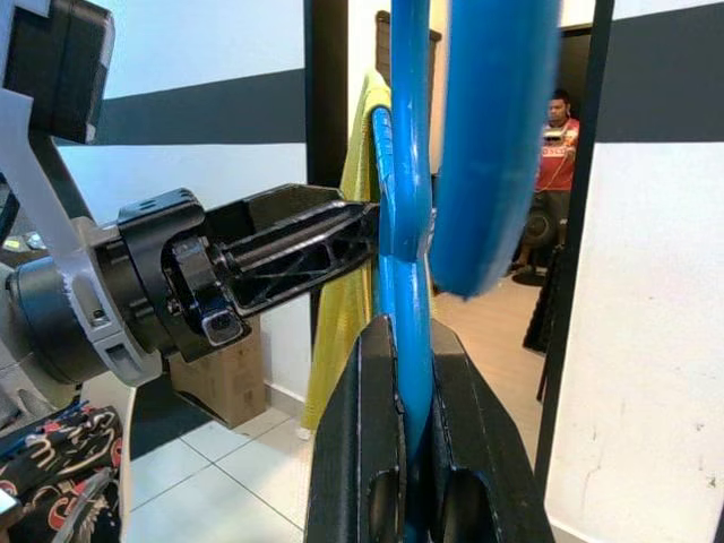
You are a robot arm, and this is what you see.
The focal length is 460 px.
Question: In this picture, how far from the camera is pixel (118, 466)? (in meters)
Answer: I'd estimate 0.727 meters.

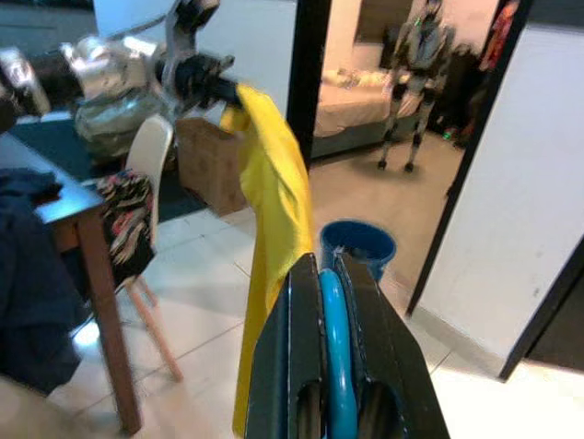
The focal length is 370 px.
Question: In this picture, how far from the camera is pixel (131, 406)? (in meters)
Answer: I'd estimate 0.938 meters.

